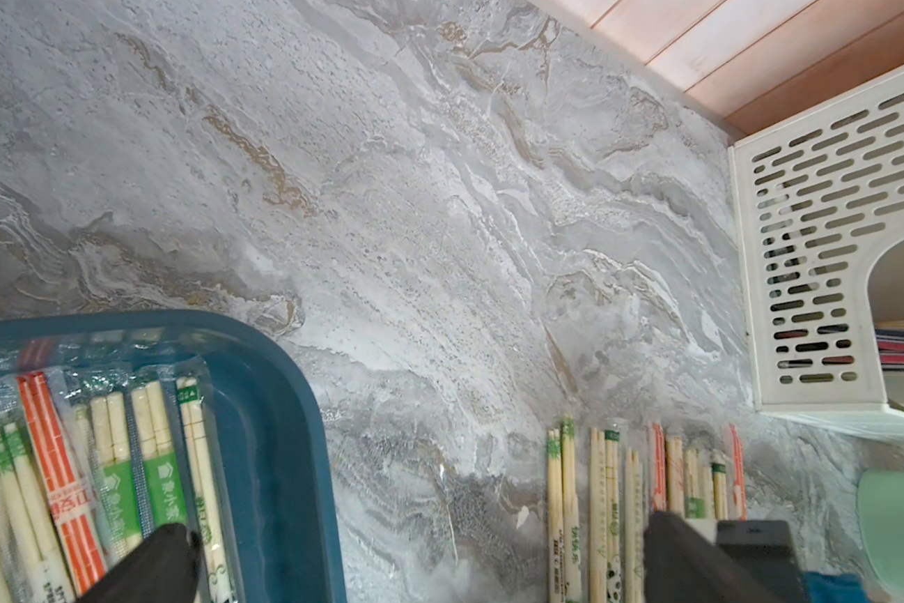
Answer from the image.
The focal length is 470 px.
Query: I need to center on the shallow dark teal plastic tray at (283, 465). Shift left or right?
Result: Left
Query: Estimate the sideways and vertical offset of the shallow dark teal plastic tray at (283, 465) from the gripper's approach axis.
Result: Left by 6.0 cm, down by 7.8 cm
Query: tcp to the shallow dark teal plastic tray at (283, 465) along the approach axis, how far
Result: Approx. 8.8 cm
